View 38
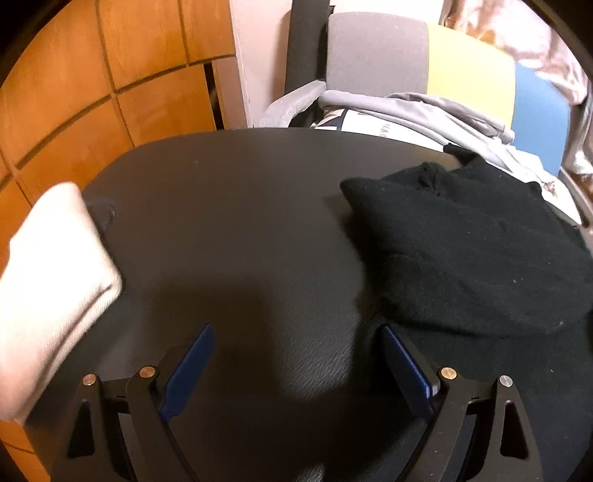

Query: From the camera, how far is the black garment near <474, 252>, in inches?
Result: about 4.7 inches
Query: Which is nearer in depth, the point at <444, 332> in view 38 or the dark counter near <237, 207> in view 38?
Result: the point at <444, 332> in view 38
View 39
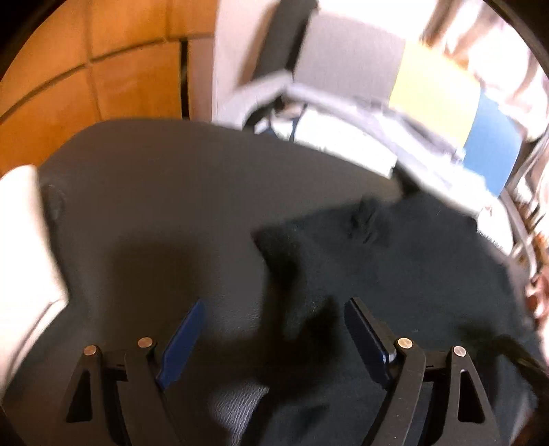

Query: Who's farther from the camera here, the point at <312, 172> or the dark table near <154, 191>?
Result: the point at <312, 172>
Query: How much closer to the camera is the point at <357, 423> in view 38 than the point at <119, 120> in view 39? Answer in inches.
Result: 8.0 inches
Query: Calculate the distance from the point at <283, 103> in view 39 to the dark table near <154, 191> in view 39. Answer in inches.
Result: about 24.9 inches
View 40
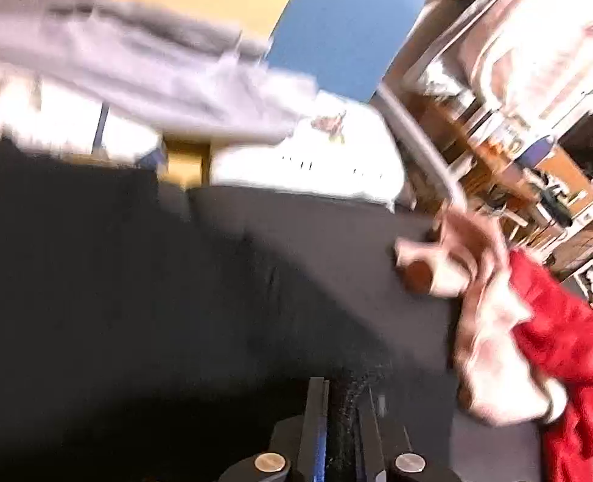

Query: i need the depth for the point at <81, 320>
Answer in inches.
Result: about 8.6 inches
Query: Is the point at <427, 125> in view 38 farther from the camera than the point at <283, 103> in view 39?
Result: no
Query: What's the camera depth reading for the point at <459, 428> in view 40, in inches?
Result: about 13.4 inches
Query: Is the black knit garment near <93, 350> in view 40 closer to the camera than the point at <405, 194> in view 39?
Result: yes
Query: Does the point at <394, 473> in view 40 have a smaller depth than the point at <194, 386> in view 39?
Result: yes
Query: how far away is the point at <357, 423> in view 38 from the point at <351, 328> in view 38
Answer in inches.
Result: about 2.0 inches
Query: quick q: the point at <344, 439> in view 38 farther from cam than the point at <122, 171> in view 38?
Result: no
